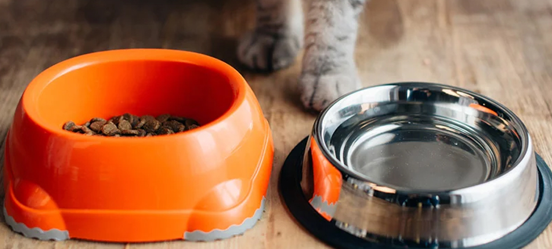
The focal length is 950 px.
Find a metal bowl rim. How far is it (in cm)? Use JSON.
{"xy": [487, 99], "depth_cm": 57.8}
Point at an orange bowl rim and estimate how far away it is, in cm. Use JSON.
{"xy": [128, 56], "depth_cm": 58.0}
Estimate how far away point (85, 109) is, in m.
0.582
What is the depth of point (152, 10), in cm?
81.5
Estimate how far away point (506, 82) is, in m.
0.686
